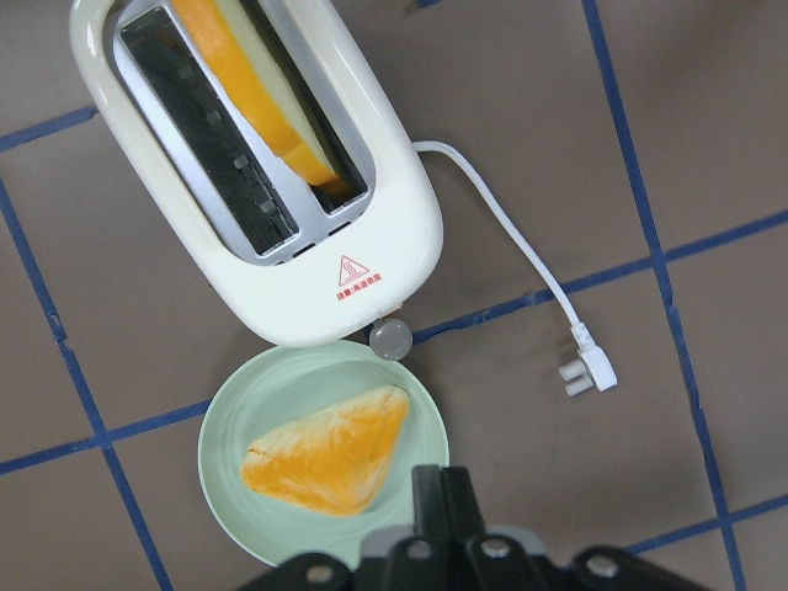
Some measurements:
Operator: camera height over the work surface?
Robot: 45.4 cm
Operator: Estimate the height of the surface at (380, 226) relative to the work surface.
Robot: 15.8 cm
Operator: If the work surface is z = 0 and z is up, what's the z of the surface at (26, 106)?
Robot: 0.0 cm
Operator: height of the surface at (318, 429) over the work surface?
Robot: 4.0 cm
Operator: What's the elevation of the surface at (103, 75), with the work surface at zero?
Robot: 16.2 cm
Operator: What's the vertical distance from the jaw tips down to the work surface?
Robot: 30.5 cm
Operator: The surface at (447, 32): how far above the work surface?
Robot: 0.0 cm
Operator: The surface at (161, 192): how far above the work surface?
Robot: 15.8 cm
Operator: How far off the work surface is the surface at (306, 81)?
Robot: 15.5 cm
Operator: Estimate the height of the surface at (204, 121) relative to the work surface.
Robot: 12.4 cm
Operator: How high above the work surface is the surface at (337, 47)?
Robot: 15.8 cm
